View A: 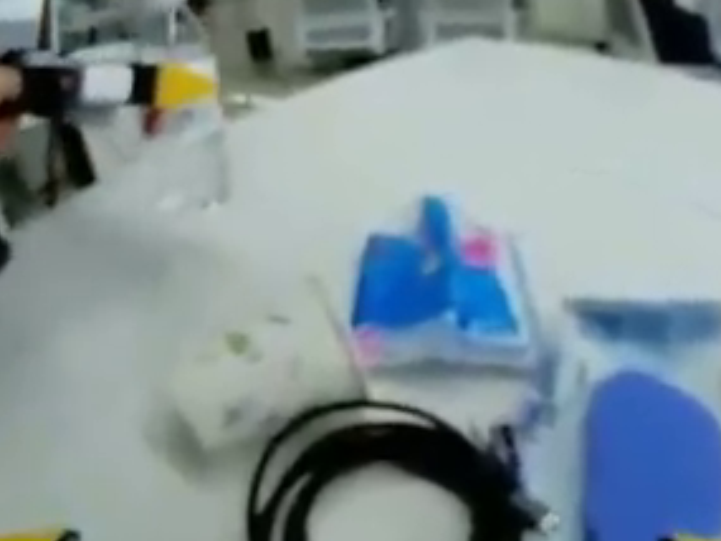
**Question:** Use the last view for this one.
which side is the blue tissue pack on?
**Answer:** right

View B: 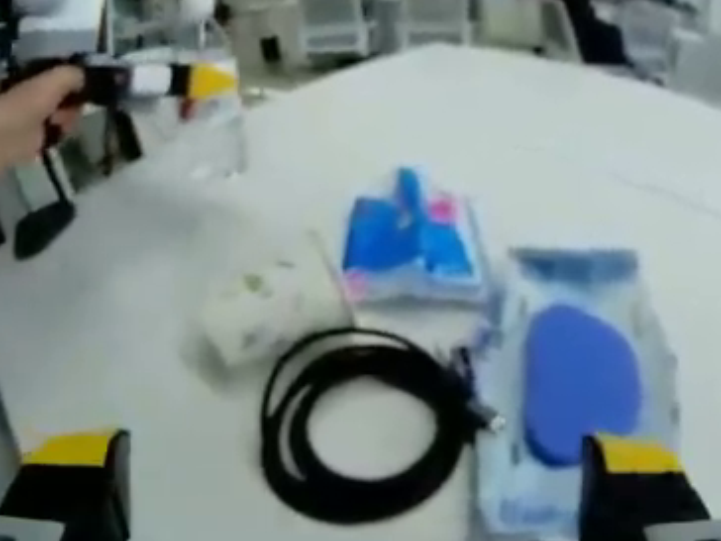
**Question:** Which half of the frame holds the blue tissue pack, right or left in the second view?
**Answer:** right

